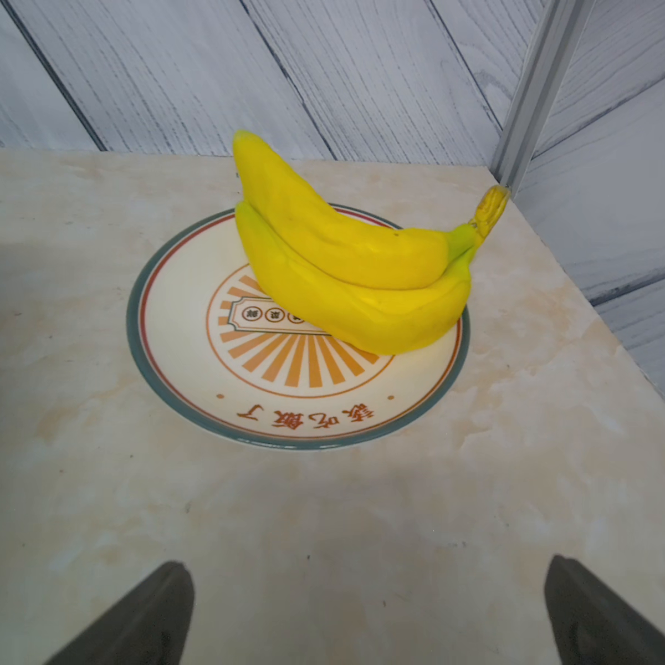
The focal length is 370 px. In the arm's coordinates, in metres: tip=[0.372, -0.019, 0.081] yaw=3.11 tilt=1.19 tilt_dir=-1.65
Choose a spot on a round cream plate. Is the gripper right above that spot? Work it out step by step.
Round cream plate: pixel (307, 404)
Going straight down, the gripper lands at: (350, 616)
Error right in the picture ≈ -0.028 m
Error up in the picture ≈ 0.085 m
Picture right, in the arm's axes = (cos(yaw), sin(yaw)) = (cos(3.11), sin(3.11)) = (-1.000, 0.032)
Picture up, in the arm's axes = (-sin(yaw), cos(yaw)) = (-0.032, -1.000)
Move = error right * picture right + error up * picture up = -0.028 * (-1.000, 0.032) + 0.085 * (-0.032, -1.000) = (0.025, -0.086) m
New position = tip + move = (0.372, -0.019) + (0.025, -0.086) = (0.397, -0.105) m
Length of the move = sqrt(0.025^2 + (-0.086)^2) = 0.090 m
Lined up (within 0.02 m)? 0.090 >= 0.02, so no
